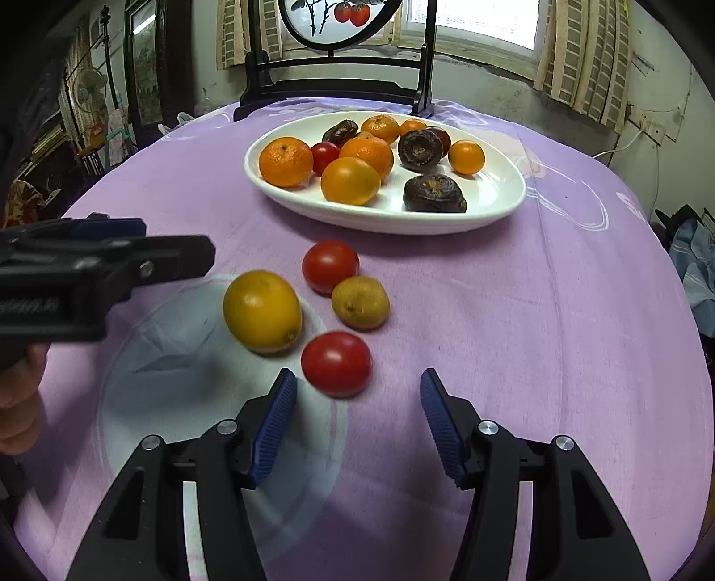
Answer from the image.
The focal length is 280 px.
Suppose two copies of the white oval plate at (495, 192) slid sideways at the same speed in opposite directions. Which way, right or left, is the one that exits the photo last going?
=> Left
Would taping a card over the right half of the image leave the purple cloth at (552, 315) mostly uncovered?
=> No
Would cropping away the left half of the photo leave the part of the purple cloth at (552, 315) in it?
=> Yes
